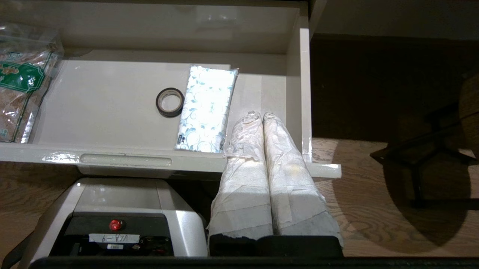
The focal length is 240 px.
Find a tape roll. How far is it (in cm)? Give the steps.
Location: (168, 92)
Endpoints: (170, 87), (170, 117)
Size in pixels = 117 - 87 = 30 px
True size ≈ 7.0 cm
Depth = focal length · true size / size in pixels = 240 · 7.0 / 30 = 56.0 cm
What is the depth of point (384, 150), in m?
0.82
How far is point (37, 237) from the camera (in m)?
0.61
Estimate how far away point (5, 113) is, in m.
0.50
